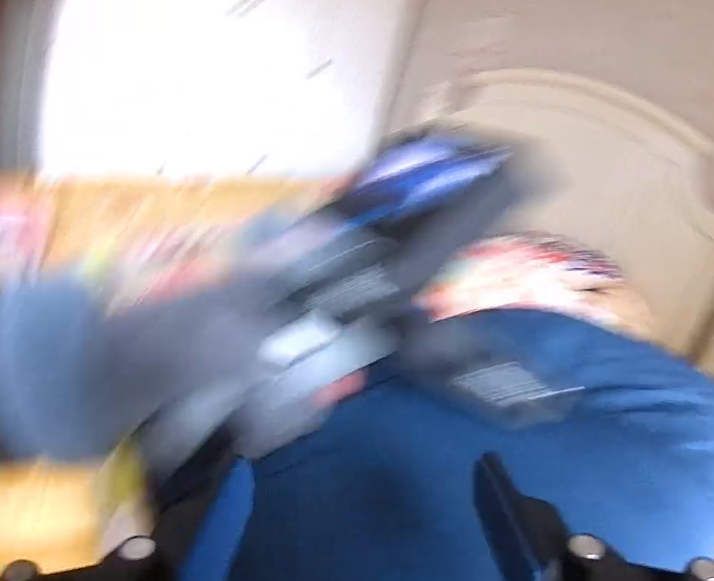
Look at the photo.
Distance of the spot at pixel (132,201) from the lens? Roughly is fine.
118 cm or so.
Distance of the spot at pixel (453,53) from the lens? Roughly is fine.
190 cm or so.
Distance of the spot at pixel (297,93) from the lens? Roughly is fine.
210 cm or so.
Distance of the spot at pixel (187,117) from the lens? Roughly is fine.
186 cm or so.
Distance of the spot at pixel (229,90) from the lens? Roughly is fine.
192 cm or so.
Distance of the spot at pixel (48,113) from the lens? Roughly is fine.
145 cm or so.
